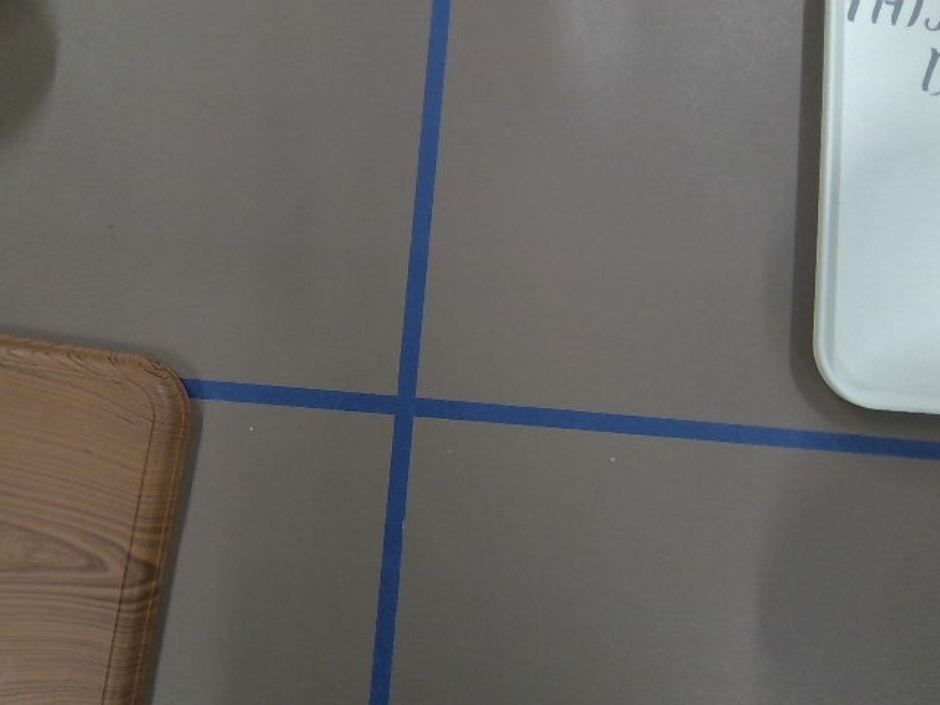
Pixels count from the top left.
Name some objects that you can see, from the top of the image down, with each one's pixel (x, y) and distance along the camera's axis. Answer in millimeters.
white tray: [877, 341]; 374 mm
brown wooden tray: [93, 442]; 338 mm

